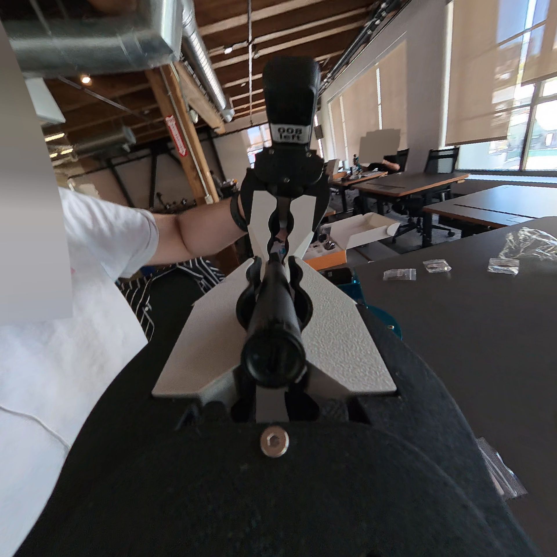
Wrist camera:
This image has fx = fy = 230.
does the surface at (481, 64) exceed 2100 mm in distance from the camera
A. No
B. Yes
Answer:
B. Yes
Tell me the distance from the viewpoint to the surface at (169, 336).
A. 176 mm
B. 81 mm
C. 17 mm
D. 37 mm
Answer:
B. 81 mm
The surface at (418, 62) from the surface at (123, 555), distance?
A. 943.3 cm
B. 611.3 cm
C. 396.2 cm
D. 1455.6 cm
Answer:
B. 611.3 cm
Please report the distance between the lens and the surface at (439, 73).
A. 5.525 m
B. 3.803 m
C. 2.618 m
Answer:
B. 3.803 m
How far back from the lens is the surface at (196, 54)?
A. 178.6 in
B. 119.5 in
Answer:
B. 119.5 in
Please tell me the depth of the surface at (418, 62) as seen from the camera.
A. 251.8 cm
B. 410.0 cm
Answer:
B. 410.0 cm
